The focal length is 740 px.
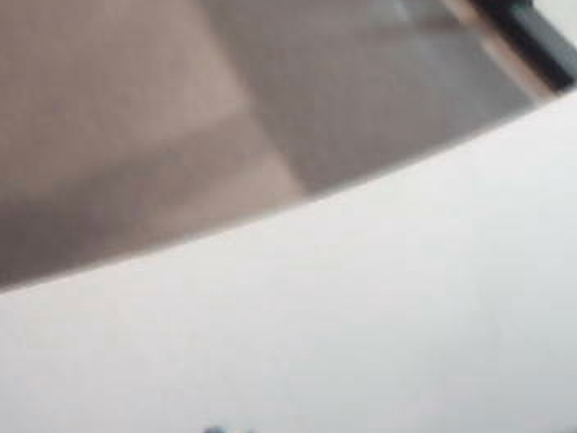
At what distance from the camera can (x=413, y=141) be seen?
5.439 ft

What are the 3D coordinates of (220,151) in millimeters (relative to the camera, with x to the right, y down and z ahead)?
(-143, -137, 1562)

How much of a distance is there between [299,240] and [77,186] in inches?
42.53

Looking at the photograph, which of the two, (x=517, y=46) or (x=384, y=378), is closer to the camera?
(x=384, y=378)

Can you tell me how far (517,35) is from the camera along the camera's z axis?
1.903 metres

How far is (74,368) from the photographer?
0.391 metres

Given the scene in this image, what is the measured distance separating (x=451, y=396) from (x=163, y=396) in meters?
0.154

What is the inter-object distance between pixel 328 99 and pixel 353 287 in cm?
129.8

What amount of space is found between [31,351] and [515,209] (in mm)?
315

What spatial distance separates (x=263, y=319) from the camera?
1.389 ft

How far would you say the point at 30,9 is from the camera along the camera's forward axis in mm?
1756

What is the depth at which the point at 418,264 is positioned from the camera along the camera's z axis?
0.462m

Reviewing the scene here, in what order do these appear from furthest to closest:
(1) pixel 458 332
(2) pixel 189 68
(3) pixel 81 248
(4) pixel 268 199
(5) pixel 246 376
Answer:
1. (2) pixel 189 68
2. (4) pixel 268 199
3. (3) pixel 81 248
4. (1) pixel 458 332
5. (5) pixel 246 376

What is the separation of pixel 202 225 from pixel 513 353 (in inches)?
41.30

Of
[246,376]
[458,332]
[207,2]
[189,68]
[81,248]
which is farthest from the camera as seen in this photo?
[207,2]

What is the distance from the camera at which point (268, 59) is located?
5.778ft

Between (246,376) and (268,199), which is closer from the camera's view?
(246,376)

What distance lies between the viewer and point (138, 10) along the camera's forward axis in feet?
5.939

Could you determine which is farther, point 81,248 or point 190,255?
point 81,248

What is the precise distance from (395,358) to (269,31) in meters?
1.512

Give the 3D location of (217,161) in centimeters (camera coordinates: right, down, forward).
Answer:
(-14.8, -11.4, 154.4)

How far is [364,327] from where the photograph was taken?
429mm

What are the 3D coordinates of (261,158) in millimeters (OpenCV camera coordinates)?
(-57, -123, 1567)
